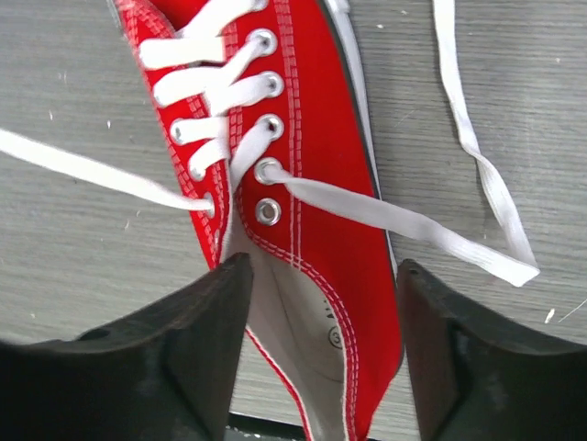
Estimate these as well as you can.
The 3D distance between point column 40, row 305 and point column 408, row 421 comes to 9.5 inches.
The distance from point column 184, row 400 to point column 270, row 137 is 3.7 inches.
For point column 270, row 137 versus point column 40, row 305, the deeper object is point column 40, row 305.
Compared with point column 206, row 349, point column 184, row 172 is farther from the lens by 2.3 inches.
